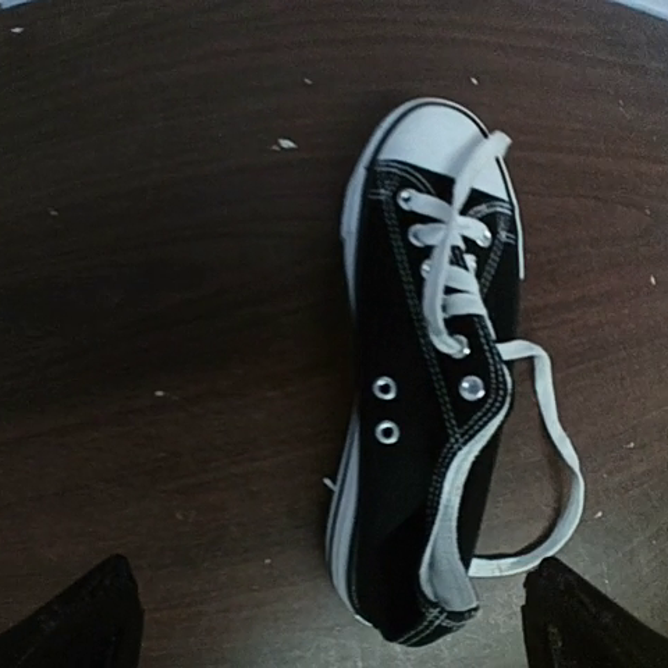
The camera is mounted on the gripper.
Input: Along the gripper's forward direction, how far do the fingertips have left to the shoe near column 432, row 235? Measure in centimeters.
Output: roughly 12.5cm
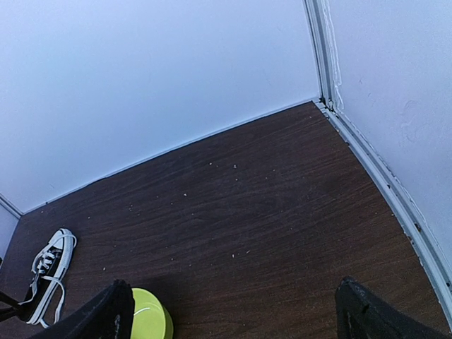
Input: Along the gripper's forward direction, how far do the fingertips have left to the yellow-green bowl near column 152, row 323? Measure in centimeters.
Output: roughly 10.9cm
